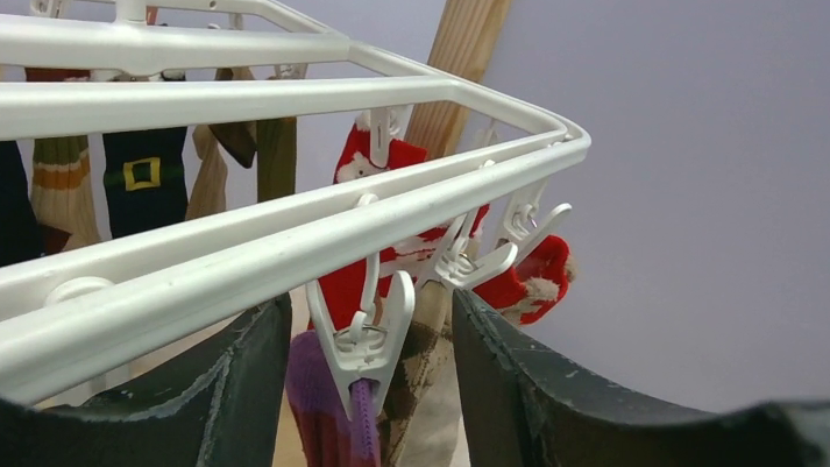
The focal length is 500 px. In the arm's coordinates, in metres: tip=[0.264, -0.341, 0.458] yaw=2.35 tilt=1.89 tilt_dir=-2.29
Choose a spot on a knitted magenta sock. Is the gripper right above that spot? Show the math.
Knitted magenta sock: pixel (339, 440)
Where the gripper would land: (370, 301)
Offset right in the picture ~ 0.006 m (measured parallel to the ground, though from here the point appears left of the landing spot)
Offset up in the picture ~ 0.009 m (measured parallel to the ground, though from here the point appears below the landing spot)
Picture right, in the arm's axes = (cos(yaw), sin(yaw)) = (cos(2.35), sin(2.35)) = (-0.703, 0.711)
Picture up, in the arm's axes = (-sin(yaw), cos(yaw)) = (-0.711, -0.703)
Move = offset right * picture right + offset up * picture up = 0.006 * (-0.703, 0.711) + 0.009 * (-0.711, -0.703) = (-0.011, -0.002) m
Goal = tip + move = (0.264, -0.341) + (-0.011, -0.002) = (0.253, -0.343) m
Length of the move = sqrt((-0.011)**2 + (-0.002)**2) = 0.011 m
Lined up (within 0.02 m)? 0.011 < 0.02, so yes
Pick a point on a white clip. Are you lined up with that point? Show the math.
White clip: pixel (363, 346)
Where the gripper would land: (370, 301)
Offset right in the picture ~ 0.007 m
Offset up in the picture ~ 0.024 m (measured parallel to the ground, though from here the point appears below the landing spot)
Picture right, in the arm's axes = (cos(yaw), sin(yaw)) = (cos(2.35), sin(2.35)) = (-0.703, 0.711)
Picture up, in the arm's axes = (-sin(yaw), cos(yaw)) = (-0.711, -0.703)
Move = offset right * picture right + offset up * picture up = 0.007 * (-0.703, 0.711) + 0.024 * (-0.711, -0.703) = (-0.022, -0.012) m
Goal = tip + move = (0.264, -0.341) + (-0.022, -0.012) = (0.242, -0.353) m
Length of the move = sqrt((-0.022)**2 + (-0.012)**2) = 0.025 m
Lined up (within 0.02 m)? 0.025 >= 0.02, so no
